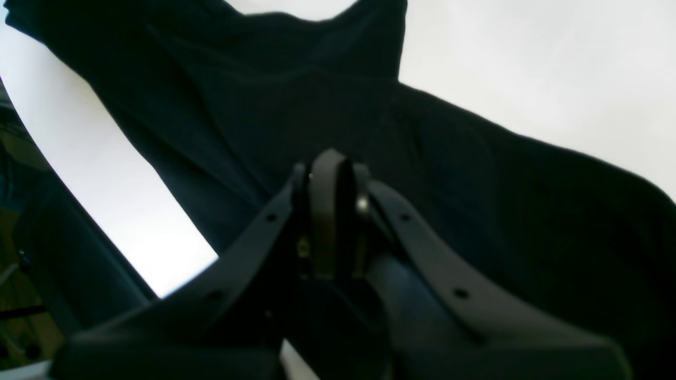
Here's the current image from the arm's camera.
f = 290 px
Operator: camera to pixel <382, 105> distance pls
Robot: Somewhere near 8.1 in.
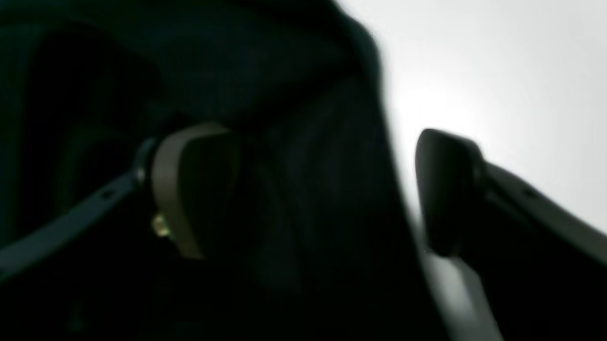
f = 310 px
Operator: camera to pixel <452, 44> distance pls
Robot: Somewhere near 4.9 in.
